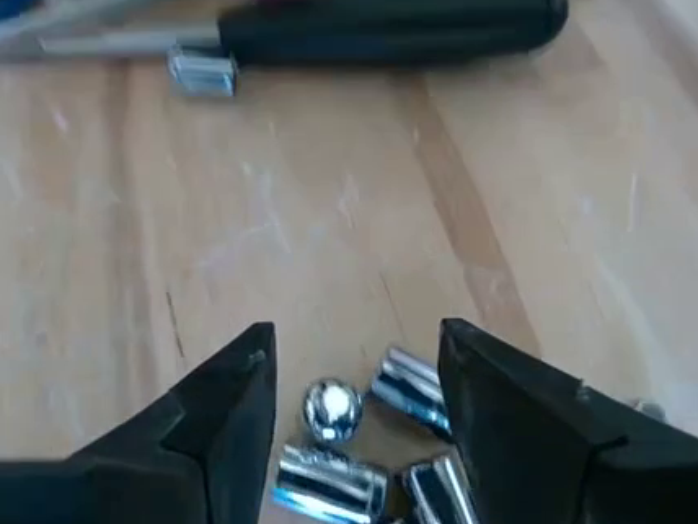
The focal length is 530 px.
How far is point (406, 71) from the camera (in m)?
0.194
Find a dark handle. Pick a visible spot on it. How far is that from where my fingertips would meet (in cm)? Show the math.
Where the fingertips would meet: pixel (356, 346), depth ≈ 10.9 cm
Dark handle: pixel (416, 22), depth ≈ 17.3 cm
Forward = object depth - fingertip depth = 17.3 - 10.9 = 6.4 cm
Right of the fingertips ≈ 2.6 cm
Down from the fingertips ≈ -9.5 cm
Distance = sqrt(forward^2 + right^2 + down^2) = sqrt(6.4^2 + 2.6^2 + (-9.5)^2) = 11.7 cm
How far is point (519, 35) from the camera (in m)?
0.175
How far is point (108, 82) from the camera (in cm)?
18.5
